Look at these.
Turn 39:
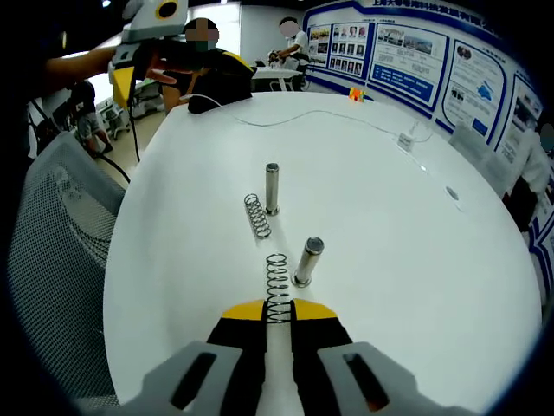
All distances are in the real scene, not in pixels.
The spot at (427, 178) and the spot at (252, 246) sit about 362 millimeters from each other.
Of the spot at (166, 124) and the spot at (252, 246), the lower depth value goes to the spot at (252, 246).
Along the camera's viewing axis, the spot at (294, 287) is 144 millimeters out.
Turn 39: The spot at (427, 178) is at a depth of 280 millimeters.
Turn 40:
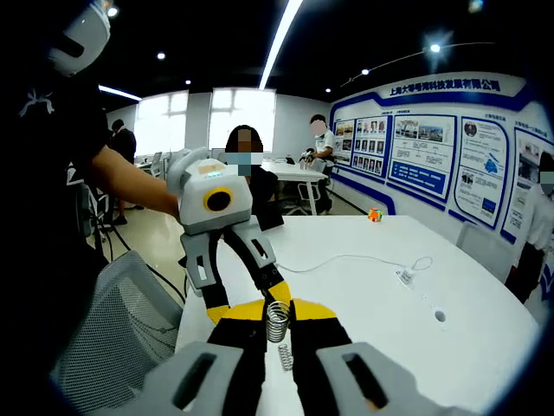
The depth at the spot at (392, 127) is 2248 millimeters.
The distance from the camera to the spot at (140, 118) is 3465 millimeters.
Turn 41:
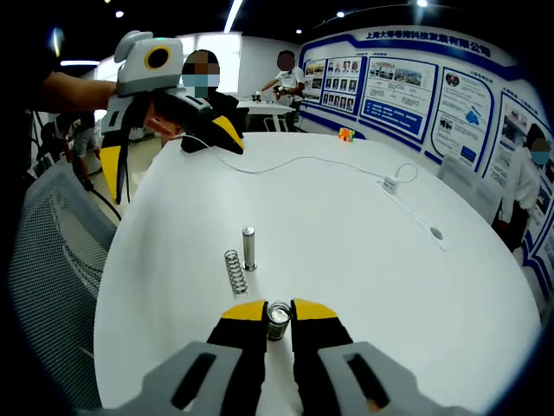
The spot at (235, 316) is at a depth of 79 millimeters.
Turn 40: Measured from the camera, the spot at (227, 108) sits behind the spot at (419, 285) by 3573 millimeters.
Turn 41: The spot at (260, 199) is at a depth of 316 millimeters.
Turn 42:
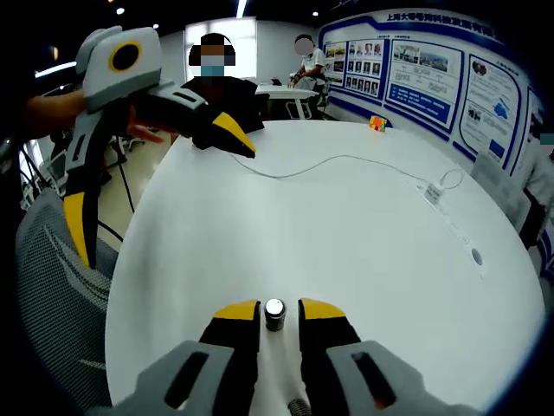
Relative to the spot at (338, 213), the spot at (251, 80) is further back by 3151 millimeters.
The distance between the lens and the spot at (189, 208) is 261 millimeters.
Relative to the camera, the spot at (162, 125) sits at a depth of 133 millimeters.
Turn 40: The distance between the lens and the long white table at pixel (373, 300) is 369 millimeters.
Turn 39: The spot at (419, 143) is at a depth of 417 millimeters.
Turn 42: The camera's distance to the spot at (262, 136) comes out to 487 millimeters.
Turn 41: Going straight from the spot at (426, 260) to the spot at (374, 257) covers 113 millimeters.
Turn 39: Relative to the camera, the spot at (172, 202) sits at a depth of 199 millimeters.
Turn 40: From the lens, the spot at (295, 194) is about 2693 millimeters away.
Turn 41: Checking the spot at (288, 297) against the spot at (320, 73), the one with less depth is the spot at (288, 297).
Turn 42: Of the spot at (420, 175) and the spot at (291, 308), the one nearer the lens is the spot at (291, 308).
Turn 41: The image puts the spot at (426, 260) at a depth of 228 millimeters.
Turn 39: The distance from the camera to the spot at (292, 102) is 517 millimeters.
